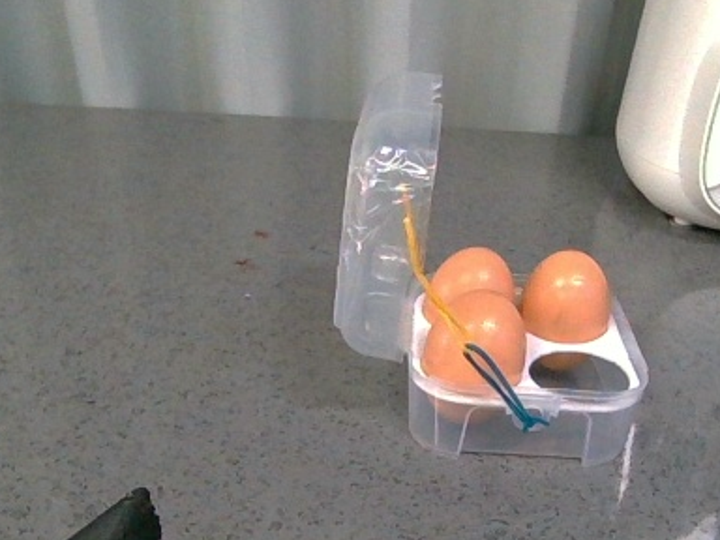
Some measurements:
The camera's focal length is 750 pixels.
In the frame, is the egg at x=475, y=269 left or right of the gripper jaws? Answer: Right.
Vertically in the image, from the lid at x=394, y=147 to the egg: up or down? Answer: Down.
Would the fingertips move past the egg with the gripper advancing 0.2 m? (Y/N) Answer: N.
